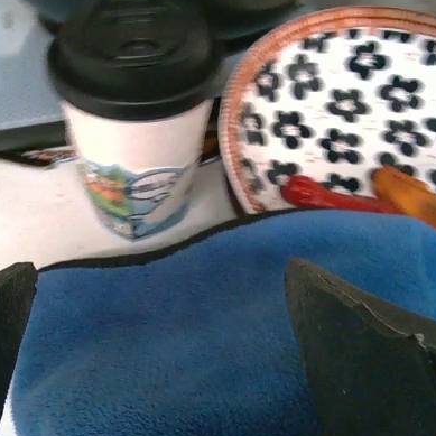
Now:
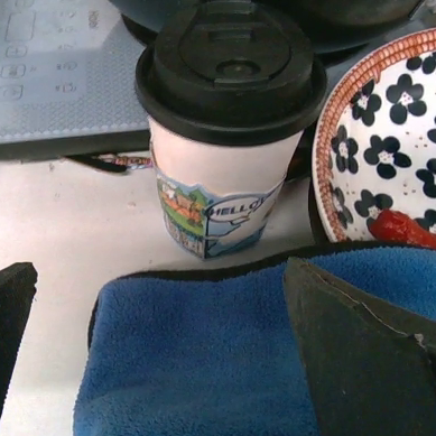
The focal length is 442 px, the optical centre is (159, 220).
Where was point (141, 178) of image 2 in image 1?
[67, 170]
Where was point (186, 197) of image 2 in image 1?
[107, 178]
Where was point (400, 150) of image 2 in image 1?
[302, 122]
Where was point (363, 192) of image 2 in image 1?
[272, 162]
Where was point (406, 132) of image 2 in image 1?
[306, 106]
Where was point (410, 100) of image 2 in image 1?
[308, 77]
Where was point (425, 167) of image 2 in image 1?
[325, 136]
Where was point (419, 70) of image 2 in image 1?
[312, 49]
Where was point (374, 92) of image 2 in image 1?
[274, 71]
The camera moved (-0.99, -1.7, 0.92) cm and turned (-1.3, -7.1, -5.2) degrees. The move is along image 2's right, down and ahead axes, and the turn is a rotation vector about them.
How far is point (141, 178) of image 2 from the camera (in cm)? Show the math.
Match in image 1: (67, 170)
Lens distortion: small
Without the rotation = (67, 170) rotated by (1.3, 7.1, 5.2) degrees = (128, 155)
Parallax in y = 155 - 178 = -23 px
Pixels from centre = 155 - 220 = -65 px
Depth = (focal length · move down - pixels from centre · move ahead) / parallax = (442 · (-1.7) - (-65) · 0.92) / (-23) = (-751.4 - (-59.8)) / (-23) = -691.6 / (-23) = 30.1 cm
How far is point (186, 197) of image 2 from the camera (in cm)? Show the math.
Match in image 1: (107, 178)
Lens distortion: small
Without the rotation = (107, 178) rotated by (1.3, 7.1, 5.2) degrees = (166, 166)
Parallax in y = 166 - 197 = -31 px
Pixels from centre = 166 - 220 = -54 px
Depth = (focal length · move down - pixels from centre · move ahead) / parallax = (442 · (-1.7) - (-54) · 0.92) / (-31) = (-751.4 - (-49.68)) / (-31) = -701.72 / (-31) = 22.6 cm
